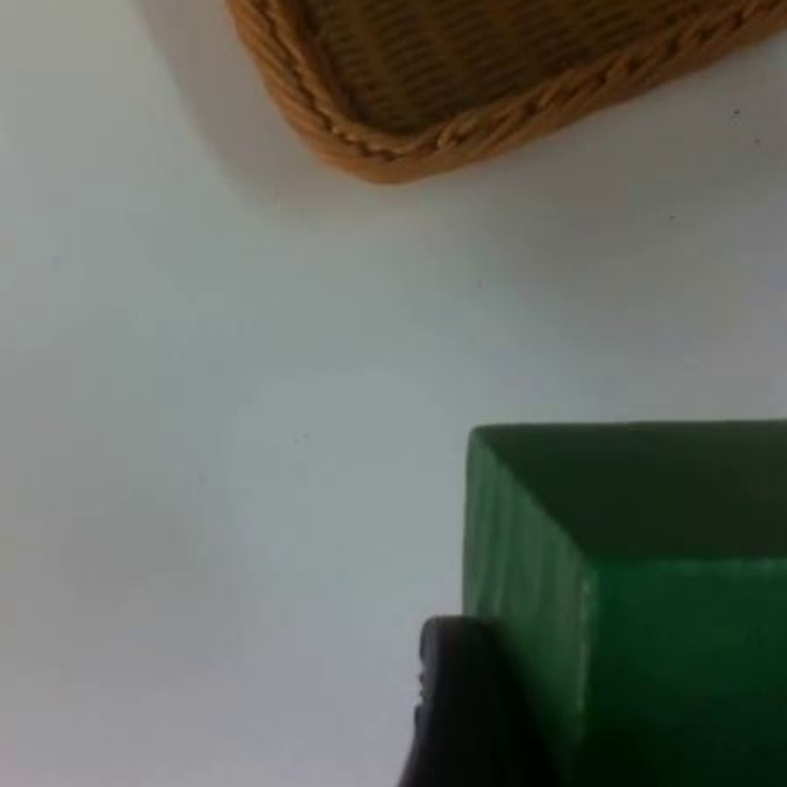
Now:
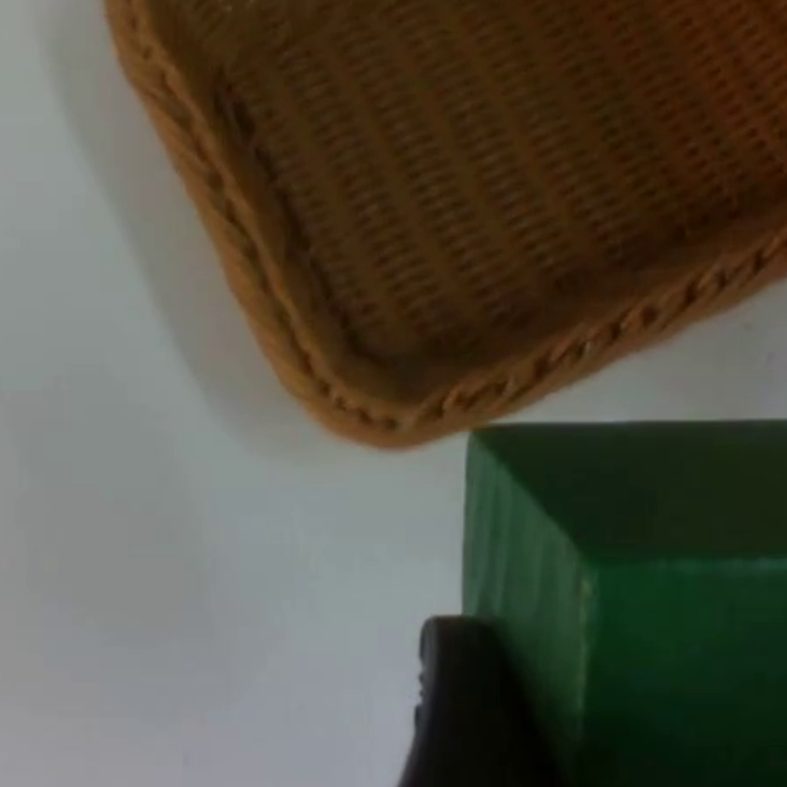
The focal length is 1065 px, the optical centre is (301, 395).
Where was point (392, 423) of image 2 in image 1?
[391, 156]
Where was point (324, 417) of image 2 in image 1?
[328, 153]
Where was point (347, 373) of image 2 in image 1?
[350, 117]
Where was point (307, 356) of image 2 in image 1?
[312, 97]
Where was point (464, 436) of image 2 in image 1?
[462, 208]
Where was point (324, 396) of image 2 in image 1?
[328, 130]
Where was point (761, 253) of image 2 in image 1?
[741, 11]
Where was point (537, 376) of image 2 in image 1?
[526, 118]
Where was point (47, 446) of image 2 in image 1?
[75, 209]
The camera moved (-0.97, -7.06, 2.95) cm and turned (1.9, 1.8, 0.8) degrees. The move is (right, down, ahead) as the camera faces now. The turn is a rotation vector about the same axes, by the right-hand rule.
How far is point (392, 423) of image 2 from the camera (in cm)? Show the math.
Same point in image 1: (391, 156)
Lens distortion: small
Corrected for the turn = (391, 156) rotated by (-1.9, -1.8, -0.8) degrees = (354, 192)
Shift in y = 192 - 423 = -231 px
Pixels from centre = 192 - 395 = -203 px
Depth = (focal length * move down - pixels from centre * move ahead) / shift = (1065 * (-7.06) - (-203) * 2.95) / (-231) = (-7518.9 - (-598.85)) / (-231) = -6920.05 / (-231) = 30.0 cm
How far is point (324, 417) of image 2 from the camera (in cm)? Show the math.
Same point in image 1: (328, 153)
Lens distortion: small
Corrected for the turn = (328, 153) rotated by (-1.9, -1.8, -0.8) degrees = (291, 190)
Shift in y = 190 - 417 = -227 px
Pixels from centre = 190 - 395 = -205 px
Depth = (focal length * move down - pixels from centre * move ahead) / shift = (1065 * (-7.06) - (-205) * 2.95) / (-227) = (-7518.9 - (-604.75)) / (-227) = -6914.15 / (-227) = 30.5 cm
